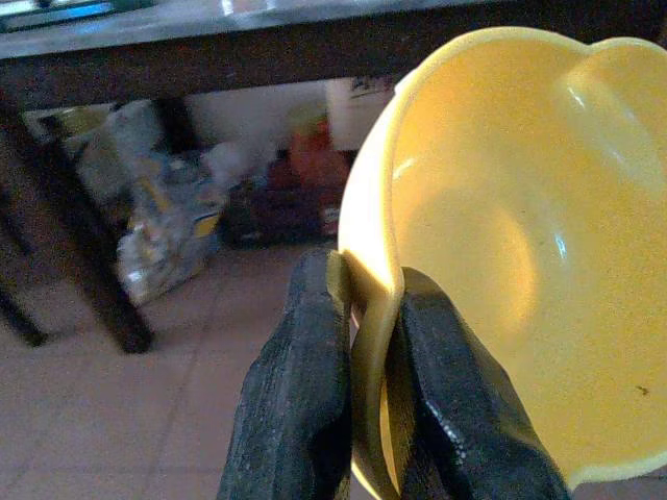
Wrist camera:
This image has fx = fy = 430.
Question: If I drew a straight line from the yellow bowl at (510,250) to pixel (406,378), how long would it be? Use mm. Leave out the unit.
Answer: 109

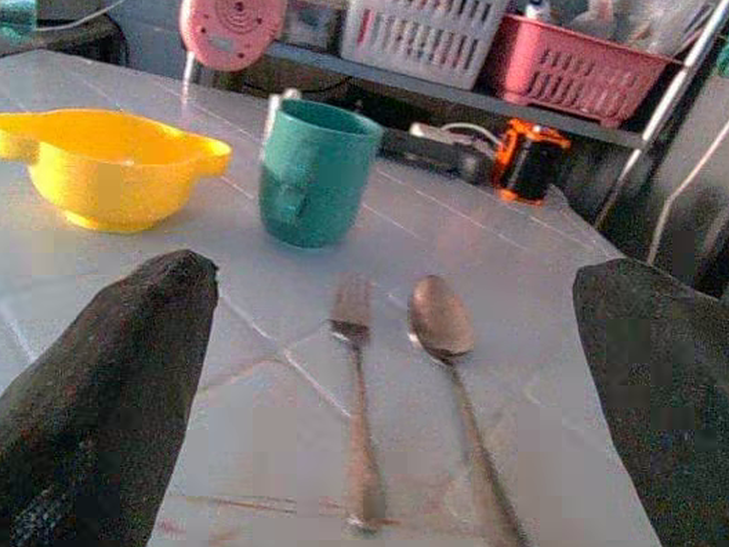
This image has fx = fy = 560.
Question: If I drew a straight line from the slender metal fork at (356,427) to pixel (327,116), how long would it be? Use mm. Leave out the unit.
Answer: 245

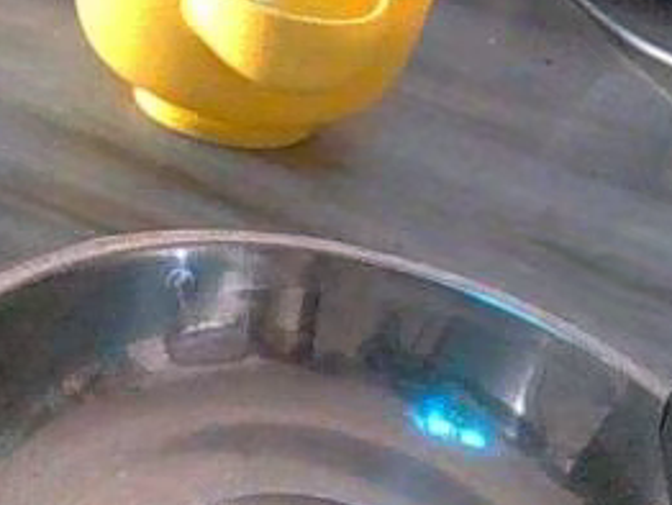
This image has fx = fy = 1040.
Question: If I drew a straight line from pixel (514,406) to pixel (196,488), how long would it be? Use mm. Leave out the unit.
Answer: 66

